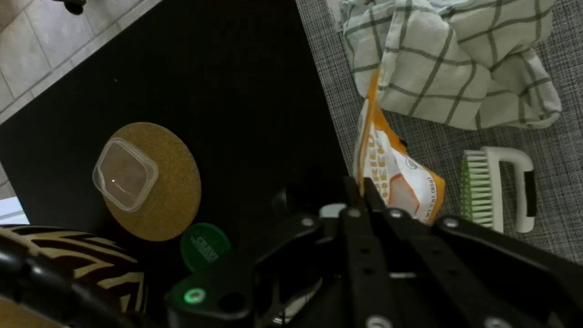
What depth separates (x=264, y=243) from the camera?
10.7 cm

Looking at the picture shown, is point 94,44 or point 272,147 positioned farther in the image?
point 94,44

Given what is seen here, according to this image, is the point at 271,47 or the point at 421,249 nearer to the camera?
the point at 421,249

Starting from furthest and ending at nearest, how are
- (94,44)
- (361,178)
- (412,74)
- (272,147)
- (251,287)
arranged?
(94,44)
(272,147)
(412,74)
(361,178)
(251,287)

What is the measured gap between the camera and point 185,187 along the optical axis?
1.593 ft

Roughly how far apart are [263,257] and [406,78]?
257 mm

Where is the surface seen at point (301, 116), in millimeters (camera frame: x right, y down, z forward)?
(9, -60, 418)

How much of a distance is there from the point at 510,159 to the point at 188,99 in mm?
399

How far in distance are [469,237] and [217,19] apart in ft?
1.37

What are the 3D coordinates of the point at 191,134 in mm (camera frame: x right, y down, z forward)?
(-146, -44, 476)

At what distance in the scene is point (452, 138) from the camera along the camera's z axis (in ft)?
1.20

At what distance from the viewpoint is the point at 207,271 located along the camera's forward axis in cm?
9.4

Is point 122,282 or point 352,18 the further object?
point 122,282

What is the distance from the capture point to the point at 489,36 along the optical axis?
0.941 feet

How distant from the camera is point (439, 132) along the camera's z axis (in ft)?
1.21

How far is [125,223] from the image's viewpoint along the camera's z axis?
0.54 meters

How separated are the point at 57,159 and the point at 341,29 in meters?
0.52

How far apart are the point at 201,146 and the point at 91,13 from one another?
1.39 meters

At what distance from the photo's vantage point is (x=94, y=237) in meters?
0.49

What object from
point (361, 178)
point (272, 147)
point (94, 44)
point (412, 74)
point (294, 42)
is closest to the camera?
point (361, 178)

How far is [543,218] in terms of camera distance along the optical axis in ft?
1.17

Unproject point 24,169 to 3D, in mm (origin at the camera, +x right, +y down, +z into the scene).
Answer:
(-485, 8, 602)

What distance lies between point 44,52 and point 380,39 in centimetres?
184.0
